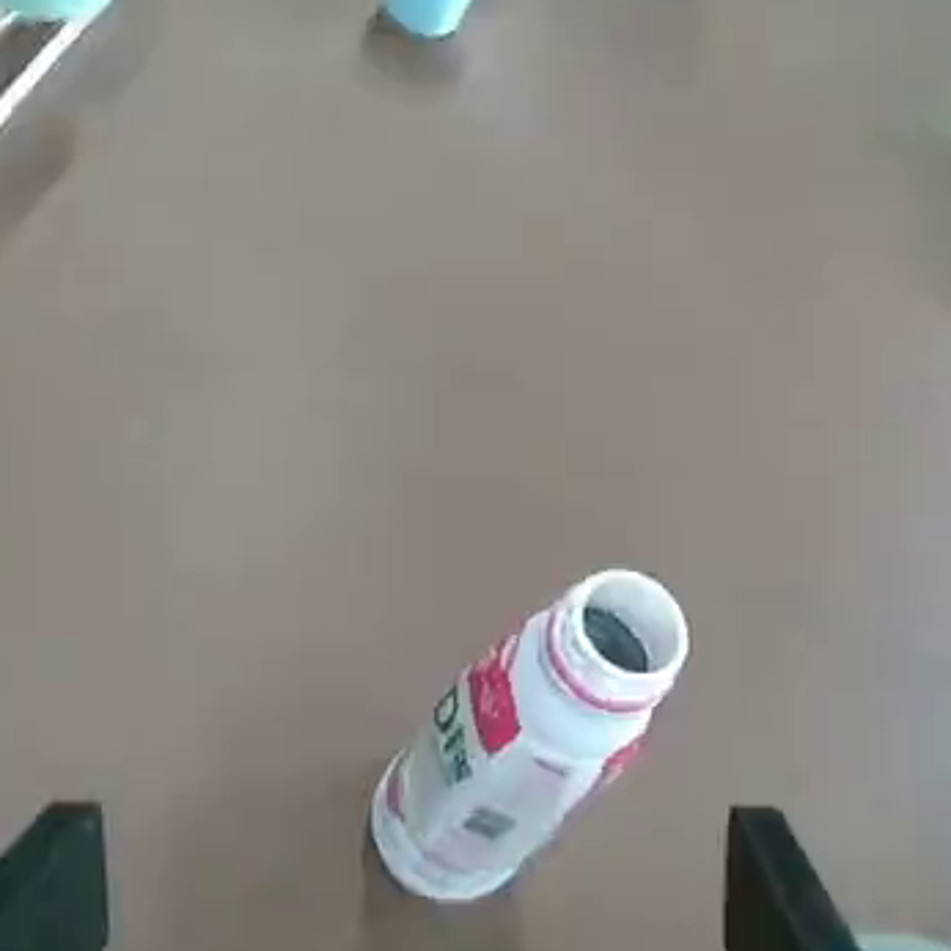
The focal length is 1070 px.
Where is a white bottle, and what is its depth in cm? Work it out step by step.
Pixel: (545, 721)
Edges: (466, 671), (589, 793)
Apparent size = √((589 - 466)² + (793 - 671)²) = 173 px
Real size ≈ 5.5 cm
Depth = focal length · real size / apparent size = 1070 · 5.5 / 173 = 34.0 cm
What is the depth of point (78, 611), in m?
0.46
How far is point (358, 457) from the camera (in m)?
0.55
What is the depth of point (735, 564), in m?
0.58
